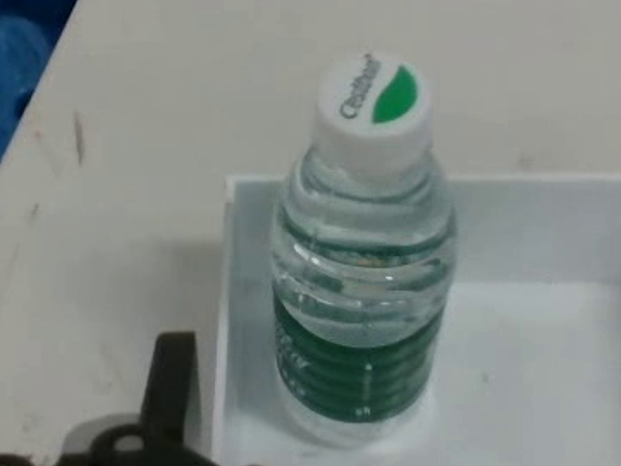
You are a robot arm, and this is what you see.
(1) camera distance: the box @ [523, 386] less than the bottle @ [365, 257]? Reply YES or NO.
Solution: NO.
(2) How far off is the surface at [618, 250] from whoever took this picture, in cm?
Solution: Close to 43.5 centimetres.
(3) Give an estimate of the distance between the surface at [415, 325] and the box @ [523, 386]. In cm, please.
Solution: I get 11.8 centimetres.
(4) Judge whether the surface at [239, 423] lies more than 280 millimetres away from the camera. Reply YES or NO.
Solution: YES.
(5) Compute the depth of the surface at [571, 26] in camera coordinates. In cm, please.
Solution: Roughly 55.1 centimetres.
